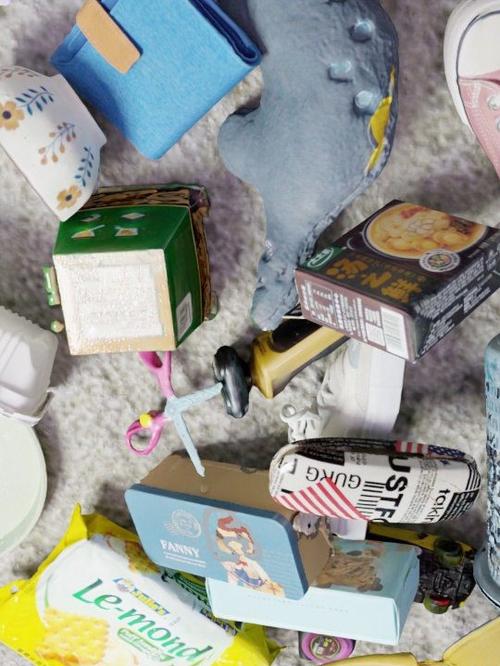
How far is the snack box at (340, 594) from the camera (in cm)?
74.1
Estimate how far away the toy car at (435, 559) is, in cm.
78.1
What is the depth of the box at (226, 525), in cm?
71.6
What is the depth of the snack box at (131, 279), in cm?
63.9
